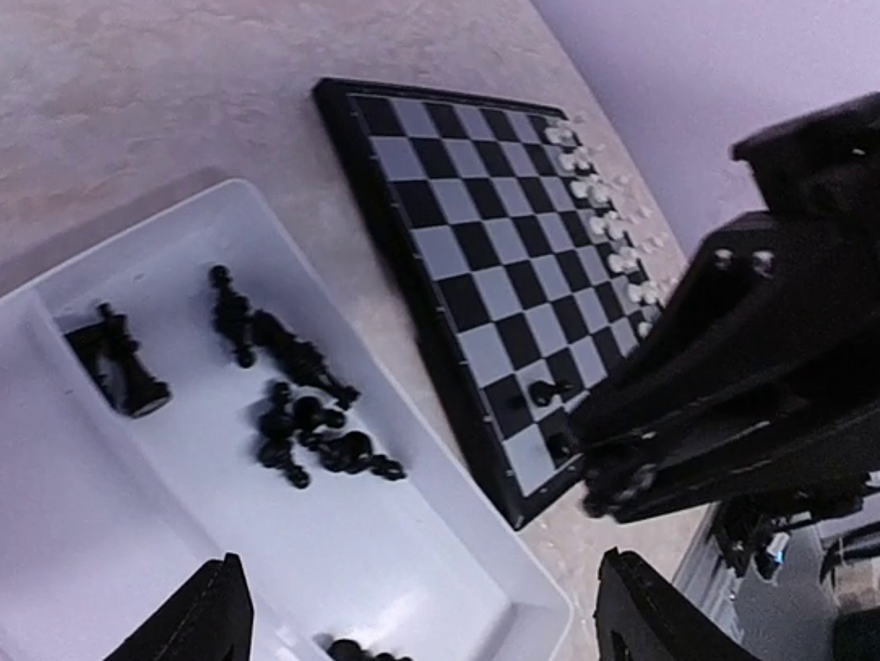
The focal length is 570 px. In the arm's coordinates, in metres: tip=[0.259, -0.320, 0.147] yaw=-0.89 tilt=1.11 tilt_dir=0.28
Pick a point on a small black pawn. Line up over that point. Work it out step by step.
Small black pawn: at (146, 393)
Where the gripper would land: (197, 584)
Error right in the picture ≈ -0.031 m
Error up in the picture ≈ 0.066 m
Picture right, in the arm's axes = (cos(yaw), sin(yaw)) = (cos(-0.89), sin(-0.89)) = (0.629, -0.777)
Picture up, in the arm's axes = (-sin(yaw), cos(yaw)) = (0.777, 0.629)
Move = error right × picture right + error up × picture up = -0.031 × (0.629, -0.777) + 0.066 × (0.777, 0.629) = (0.032, 0.066) m
Goal = tip + move = (0.259, -0.320) + (0.032, 0.066) = (0.291, -0.254) m
Distance to move = √(0.032² + 0.066²) = 0.073 m
Already lined up (within 0.02 m)? 0.073 ≥ 0.02, so no
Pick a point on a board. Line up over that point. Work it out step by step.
Board: at (518, 302)
Where the gripper would land: (197, 584)
Error right in the picture ≈ 0.174 m
Error up in the picture ≈ 0.172 m
Picture right, in the arm's axes = (cos(yaw), sin(yaw)) = (cos(-0.89), sin(-0.89)) = (0.629, -0.777)
Picture up, in the arm's axes = (-sin(yaw), cos(yaw)) = (0.777, 0.629)
Move = error right × picture right + error up × picture up = 0.174 × (0.629, -0.777) + 0.172 × (0.777, 0.629) = (0.243, -0.027) m
Goal = tip + move = (0.259, -0.320) + (0.243, -0.027) = (0.502, -0.347) m
Distance to move = √(0.243² + (-0.027)²) = 0.244 m
Already lined up (within 0.02 m)? 0.244 ≥ 0.02, so no
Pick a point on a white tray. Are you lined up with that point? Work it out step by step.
White tray: at (52, 515)
Where the gripper would land: (197, 584)
Error right in the picture ≈ -0.058 m
Error up in the picture ≈ 0.017 m
Picture right, in the arm's axes = (cos(yaw), sin(yaw)) = (cos(-0.89), sin(-0.89)) = (0.629, -0.777)
Picture up, in the arm's axes = (-sin(yaw), cos(yaw)) = (0.777, 0.629)
Move = error right × picture right + error up × picture up = -0.058 × (0.629, -0.777) + 0.017 × (0.777, 0.629) = (-0.023, 0.056) m
Goal = tip + move = (0.259, -0.320) + (-0.023, 0.056) = (0.236, -0.264) m
Distance to move = √((-0.023)² + 0.056²) = 0.061 m
Lined up (within 0.02 m)? 0.061 ≥ 0.02, so no
